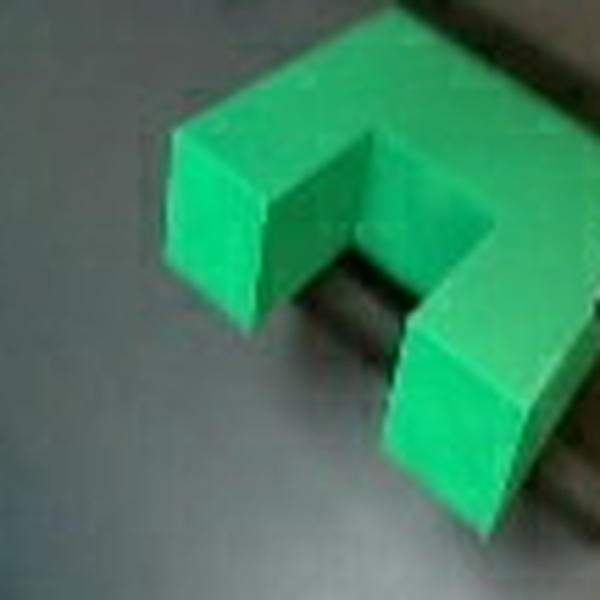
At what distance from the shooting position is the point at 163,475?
296 mm

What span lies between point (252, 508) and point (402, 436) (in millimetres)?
97

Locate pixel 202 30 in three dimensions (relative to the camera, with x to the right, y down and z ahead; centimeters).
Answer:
(-3.7, -7.8, 33.7)

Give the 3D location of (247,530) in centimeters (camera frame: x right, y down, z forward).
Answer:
(-1.6, 5.5, 28.4)

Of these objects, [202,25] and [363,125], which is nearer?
[363,125]

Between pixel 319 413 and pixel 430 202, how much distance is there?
0.079m

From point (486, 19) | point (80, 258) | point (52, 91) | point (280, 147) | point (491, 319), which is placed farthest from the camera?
point (52, 91)

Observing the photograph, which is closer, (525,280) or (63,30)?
(525,280)

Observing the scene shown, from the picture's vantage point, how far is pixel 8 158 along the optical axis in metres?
0.346

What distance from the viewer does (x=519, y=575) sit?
25.8cm

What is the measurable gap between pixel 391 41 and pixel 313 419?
0.095 m

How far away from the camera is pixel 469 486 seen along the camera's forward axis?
19.3 cm

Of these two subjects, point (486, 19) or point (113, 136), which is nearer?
point (486, 19)

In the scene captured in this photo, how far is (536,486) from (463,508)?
0.056 m

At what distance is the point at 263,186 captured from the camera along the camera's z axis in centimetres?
20.8

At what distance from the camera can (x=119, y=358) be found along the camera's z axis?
312 millimetres

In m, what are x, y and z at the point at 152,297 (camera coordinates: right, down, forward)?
(-0.051, -0.001, 0.314)

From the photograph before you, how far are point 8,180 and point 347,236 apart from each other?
0.158 m

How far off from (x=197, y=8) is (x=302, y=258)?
0.140 metres

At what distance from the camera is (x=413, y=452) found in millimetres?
200

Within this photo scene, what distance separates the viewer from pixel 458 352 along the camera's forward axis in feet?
0.602

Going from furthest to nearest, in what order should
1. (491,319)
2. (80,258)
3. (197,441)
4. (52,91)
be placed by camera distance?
1. (52,91)
2. (80,258)
3. (197,441)
4. (491,319)

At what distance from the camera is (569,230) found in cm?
22.0
